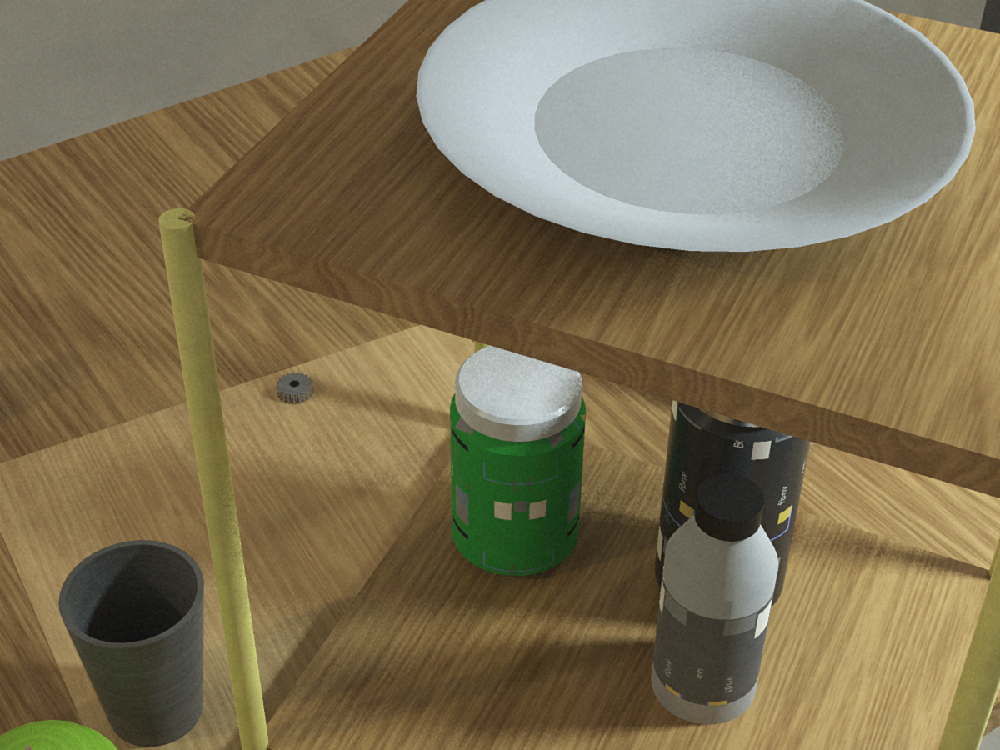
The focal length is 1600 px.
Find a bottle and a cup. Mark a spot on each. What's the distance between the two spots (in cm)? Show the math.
Bottle: pixel (715, 604), depth ≈ 72.3 cm
Cup: pixel (132, 609), depth ≈ 79.0 cm
Gap across the image ≈ 27.9 cm
Depth gap = 79.0 - 72.3 = 6.7 cm
Distance = √(gap across the image² + depth gap²) = √(27.9² + 6.7²) = 28.7 cm
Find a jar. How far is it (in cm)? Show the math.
Position in the image: (516, 462)
Edges: (451, 457), (582, 465)
Size in the image = √((582 - 451)² + (465 - 457)²) = 131 px
True size ≈ 6.7 cm
Depth = focal length · true size / size in the image = 1600 · 6.7 / 131 = 81.8 cm
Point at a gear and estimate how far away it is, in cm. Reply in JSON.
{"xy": [294, 387], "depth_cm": 97.8}
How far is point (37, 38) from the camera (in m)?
3.170
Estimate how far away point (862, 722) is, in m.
0.782
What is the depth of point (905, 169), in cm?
57.2
